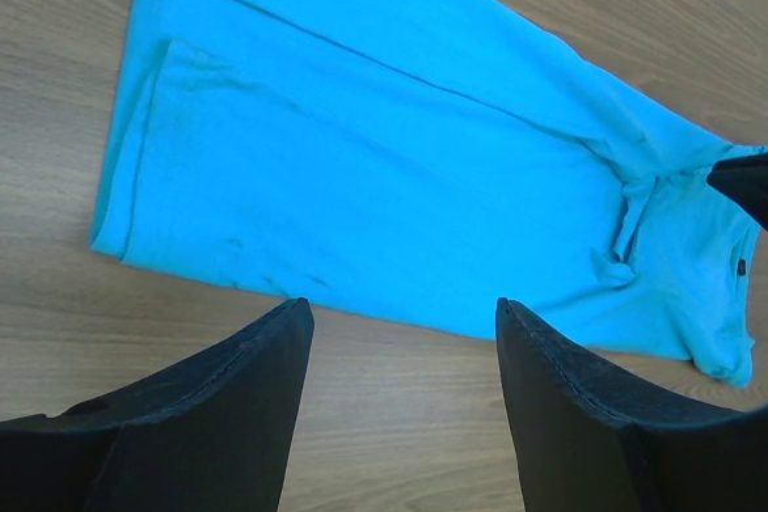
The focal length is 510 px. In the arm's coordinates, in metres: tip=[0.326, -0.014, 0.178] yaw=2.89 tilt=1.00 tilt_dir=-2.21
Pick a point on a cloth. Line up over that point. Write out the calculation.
Cloth: pixel (347, 134)
Going straight down, the gripper lands at: (265, 283)
Error right in the picture ≈ 0.049 m
Error up in the picture ≈ 0.090 m
Picture right, in the arm's axes = (cos(yaw), sin(yaw)) = (cos(2.89), sin(2.89)) = (-0.969, 0.249)
Picture up, in the arm's axes = (-sin(yaw), cos(yaw)) = (-0.249, -0.969)
Move = error right × picture right + error up × picture up = 0.049 × (-0.969, 0.249) + 0.090 × (-0.249, -0.969) = (-0.070, -0.075) m
Goal = tip + move = (0.326, -0.014) + (-0.070, -0.075) = (0.256, -0.089) m
Distance to move = √((-0.070)² + (-0.075)²) = 0.103 m
Already lined up (within 0.02 m)? 0.103 ≥ 0.02, so no
